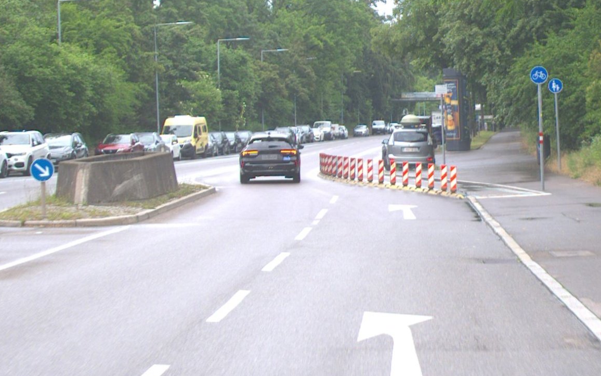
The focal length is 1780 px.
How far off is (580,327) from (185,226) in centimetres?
1689

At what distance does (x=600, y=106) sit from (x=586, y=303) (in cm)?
3681

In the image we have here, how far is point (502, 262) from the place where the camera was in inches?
920

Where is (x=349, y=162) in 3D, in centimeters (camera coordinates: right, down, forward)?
(149, -78, 5407)

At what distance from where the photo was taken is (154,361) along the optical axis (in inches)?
500

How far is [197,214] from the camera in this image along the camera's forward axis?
34.5 metres

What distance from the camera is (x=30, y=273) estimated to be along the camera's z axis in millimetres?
20959

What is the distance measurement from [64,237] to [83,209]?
5.02 m

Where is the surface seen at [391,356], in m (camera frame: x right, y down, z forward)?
(0.67, 1.23, 13.09)

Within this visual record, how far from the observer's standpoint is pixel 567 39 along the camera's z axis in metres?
53.6

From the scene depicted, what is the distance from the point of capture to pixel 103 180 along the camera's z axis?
3512 centimetres

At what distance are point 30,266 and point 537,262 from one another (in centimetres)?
648

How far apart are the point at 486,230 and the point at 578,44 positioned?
975 inches

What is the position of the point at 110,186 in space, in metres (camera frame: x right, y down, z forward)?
(-3.73, -0.03, 35.20)

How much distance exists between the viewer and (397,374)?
12.1 metres

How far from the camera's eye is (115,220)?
31372mm

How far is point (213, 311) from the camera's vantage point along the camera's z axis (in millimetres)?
16375
